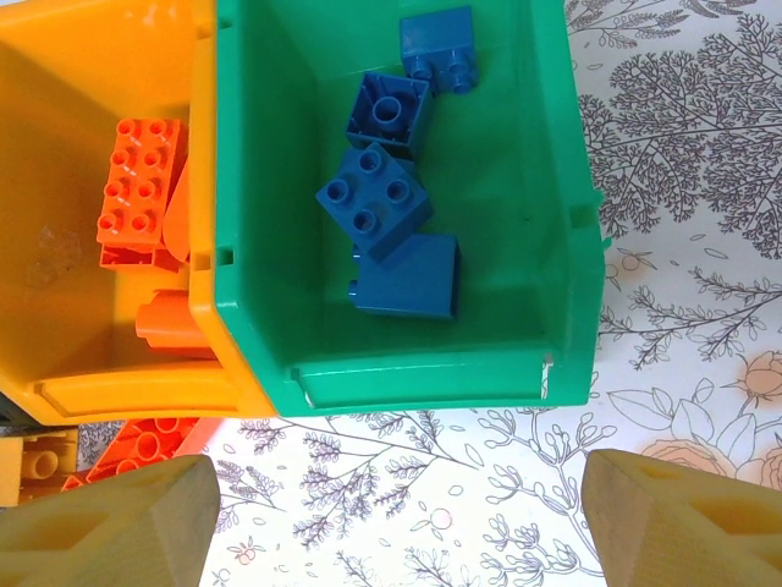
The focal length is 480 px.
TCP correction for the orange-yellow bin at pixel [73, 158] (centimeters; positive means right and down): -15.9, -3.3
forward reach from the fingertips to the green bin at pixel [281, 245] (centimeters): 10.4
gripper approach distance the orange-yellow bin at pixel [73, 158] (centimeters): 17.3
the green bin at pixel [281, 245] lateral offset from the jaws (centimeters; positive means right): -4.4
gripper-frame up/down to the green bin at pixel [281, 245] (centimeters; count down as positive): -1.1
